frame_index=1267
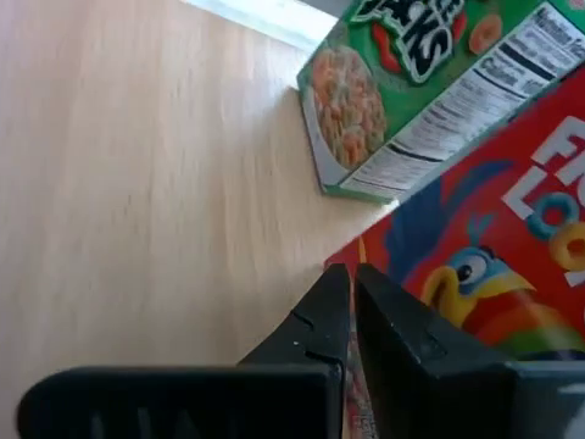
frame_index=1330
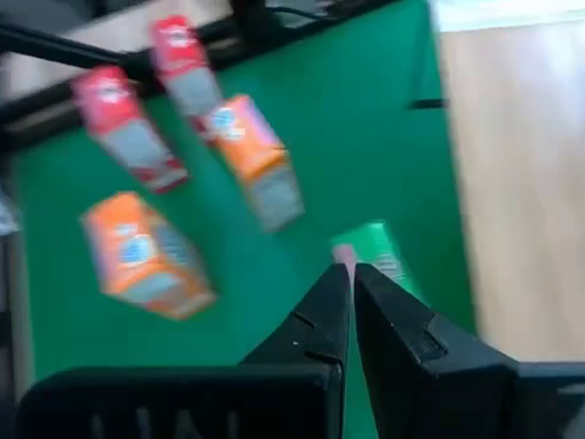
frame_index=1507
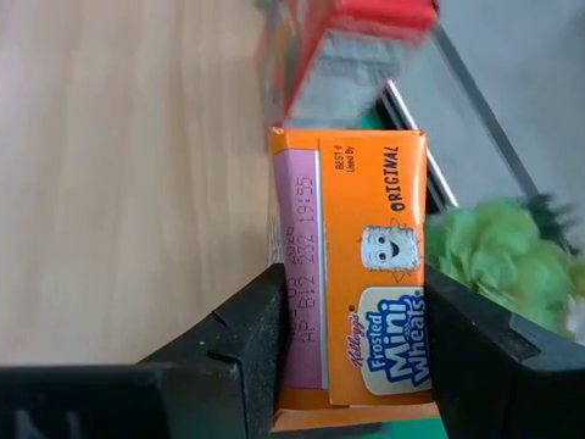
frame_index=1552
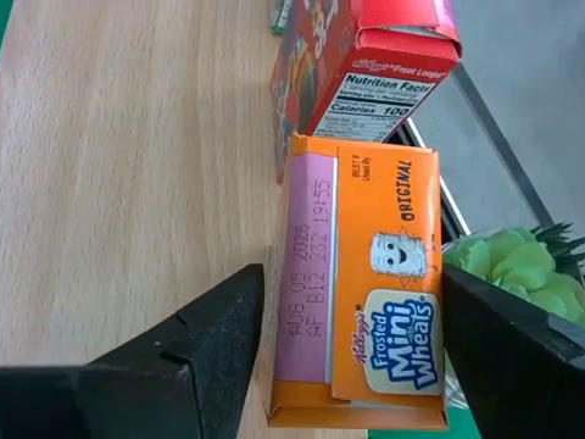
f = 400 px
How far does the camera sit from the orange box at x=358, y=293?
Around 3.7 in
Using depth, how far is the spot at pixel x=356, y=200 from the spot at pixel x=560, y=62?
Around 90.1 in
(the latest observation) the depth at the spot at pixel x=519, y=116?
Around 64.6 in
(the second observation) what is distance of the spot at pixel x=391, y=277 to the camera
Around 10.0 in
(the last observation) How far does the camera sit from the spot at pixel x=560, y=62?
Around 72.0 in
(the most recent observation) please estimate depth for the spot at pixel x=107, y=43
Around 9.2 in
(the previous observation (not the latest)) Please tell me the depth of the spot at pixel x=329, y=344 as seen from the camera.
Around 3.5 in
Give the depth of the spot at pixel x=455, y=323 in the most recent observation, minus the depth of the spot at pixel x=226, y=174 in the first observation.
-2.7 in
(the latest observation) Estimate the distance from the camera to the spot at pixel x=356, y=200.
Around 3.9 in
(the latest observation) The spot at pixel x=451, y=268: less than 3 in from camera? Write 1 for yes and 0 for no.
0
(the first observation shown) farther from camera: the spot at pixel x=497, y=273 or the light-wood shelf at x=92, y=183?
The light-wood shelf at x=92, y=183
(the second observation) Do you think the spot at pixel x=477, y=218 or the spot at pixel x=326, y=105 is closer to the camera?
The spot at pixel x=477, y=218
